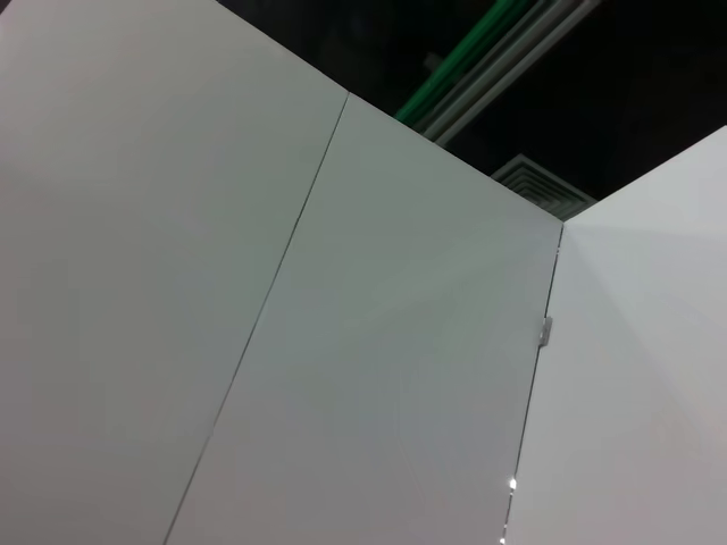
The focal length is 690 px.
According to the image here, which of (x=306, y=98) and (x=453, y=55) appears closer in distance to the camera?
(x=306, y=98)

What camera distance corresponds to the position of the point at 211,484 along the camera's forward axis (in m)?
0.734

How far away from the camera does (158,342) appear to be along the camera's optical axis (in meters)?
0.741

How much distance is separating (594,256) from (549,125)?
5.055 feet

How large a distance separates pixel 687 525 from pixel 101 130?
717 millimetres

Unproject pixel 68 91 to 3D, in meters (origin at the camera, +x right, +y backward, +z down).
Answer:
(-0.328, -0.755, -0.199)

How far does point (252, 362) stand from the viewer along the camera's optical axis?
780 millimetres

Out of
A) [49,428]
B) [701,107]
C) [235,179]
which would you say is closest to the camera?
[49,428]

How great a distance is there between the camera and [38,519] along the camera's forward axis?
656 millimetres

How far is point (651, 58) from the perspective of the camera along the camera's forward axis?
2049 millimetres

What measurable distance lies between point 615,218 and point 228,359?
1.793ft

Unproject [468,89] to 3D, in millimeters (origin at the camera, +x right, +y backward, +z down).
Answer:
(307, -2166, -581)

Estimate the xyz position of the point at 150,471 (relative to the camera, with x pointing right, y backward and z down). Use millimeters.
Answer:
(-226, -711, 203)

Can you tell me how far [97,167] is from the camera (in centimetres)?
75.0

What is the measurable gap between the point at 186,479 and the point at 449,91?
182.3cm

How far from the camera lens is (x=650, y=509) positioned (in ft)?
2.267

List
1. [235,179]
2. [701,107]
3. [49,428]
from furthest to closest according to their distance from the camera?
[701,107], [235,179], [49,428]

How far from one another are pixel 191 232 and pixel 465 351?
1.255ft

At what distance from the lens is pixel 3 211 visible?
70.5cm

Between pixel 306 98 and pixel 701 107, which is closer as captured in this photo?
pixel 306 98

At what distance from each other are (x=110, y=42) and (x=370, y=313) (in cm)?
43.7

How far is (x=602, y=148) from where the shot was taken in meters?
2.392

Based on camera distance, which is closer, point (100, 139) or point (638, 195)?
point (100, 139)
